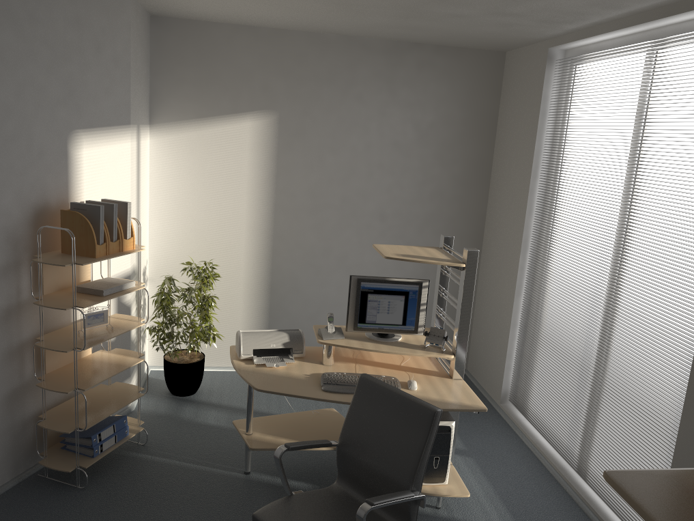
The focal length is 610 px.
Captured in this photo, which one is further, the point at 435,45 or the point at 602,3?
the point at 435,45

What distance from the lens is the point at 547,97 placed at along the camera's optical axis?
4.62 m

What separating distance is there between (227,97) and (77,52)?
59.7 inches

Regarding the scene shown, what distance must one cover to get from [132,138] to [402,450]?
2920mm

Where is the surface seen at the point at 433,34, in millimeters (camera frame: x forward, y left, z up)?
(4698, -672, 1753)

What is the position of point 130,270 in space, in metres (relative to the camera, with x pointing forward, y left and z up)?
(4.43, 1.58, -0.07)

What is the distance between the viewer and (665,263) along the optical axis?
3.45 meters

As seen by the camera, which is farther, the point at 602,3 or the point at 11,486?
the point at 11,486

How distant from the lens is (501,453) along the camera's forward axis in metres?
4.42

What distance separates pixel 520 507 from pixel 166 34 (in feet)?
14.2

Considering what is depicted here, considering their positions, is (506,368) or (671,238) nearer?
(671,238)

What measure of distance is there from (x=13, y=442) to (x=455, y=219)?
3852mm

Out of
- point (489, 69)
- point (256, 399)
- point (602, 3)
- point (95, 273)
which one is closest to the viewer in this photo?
point (602, 3)

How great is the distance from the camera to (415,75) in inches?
206

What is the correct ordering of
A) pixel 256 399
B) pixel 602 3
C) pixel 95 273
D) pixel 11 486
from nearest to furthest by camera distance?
pixel 602 3, pixel 11 486, pixel 95 273, pixel 256 399

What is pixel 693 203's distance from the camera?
10.7 ft

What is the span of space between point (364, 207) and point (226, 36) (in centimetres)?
182

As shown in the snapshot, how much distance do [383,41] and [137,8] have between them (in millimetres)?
1976

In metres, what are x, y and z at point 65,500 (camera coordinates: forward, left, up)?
(3.50, 1.63, -1.39)

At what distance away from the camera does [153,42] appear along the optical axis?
485cm

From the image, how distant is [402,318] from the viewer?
3.94 meters

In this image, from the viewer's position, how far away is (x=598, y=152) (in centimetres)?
415

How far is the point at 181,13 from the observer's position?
15.2 ft
